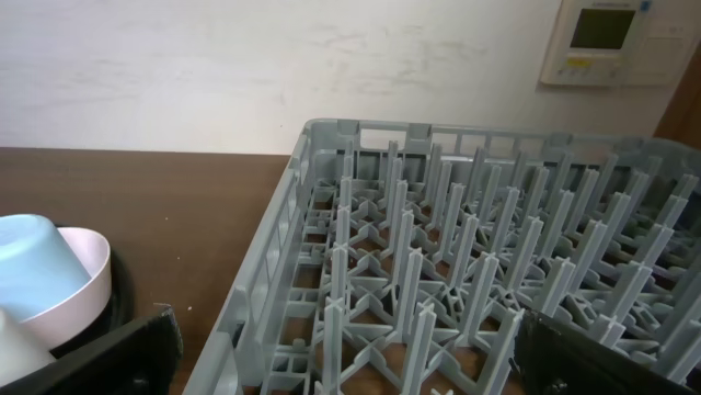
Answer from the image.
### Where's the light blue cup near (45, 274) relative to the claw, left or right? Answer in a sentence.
With the gripper as reference, the light blue cup near (45, 274) sits to the left.

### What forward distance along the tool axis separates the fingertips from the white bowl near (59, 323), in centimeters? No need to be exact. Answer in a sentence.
Only counting the approach direction, the white bowl near (59, 323) is forward of the fingertip plane by 13cm.

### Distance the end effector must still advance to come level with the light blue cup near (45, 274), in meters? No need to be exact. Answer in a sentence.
Along the gripper's pointing direction, the light blue cup near (45, 274) lies ahead of the fingertips by 0.14m.

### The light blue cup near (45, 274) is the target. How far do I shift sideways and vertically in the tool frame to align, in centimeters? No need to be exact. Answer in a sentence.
To line the gripper up with the light blue cup near (45, 274) in its own frame, it should move 23cm to the left and 9cm down.

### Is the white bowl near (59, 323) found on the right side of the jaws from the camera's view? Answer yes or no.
no

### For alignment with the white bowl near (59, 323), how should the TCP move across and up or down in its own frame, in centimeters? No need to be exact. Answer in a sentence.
Aligning the claw with the white bowl near (59, 323) in the gripper's frame takes 22cm to the left and 13cm down.

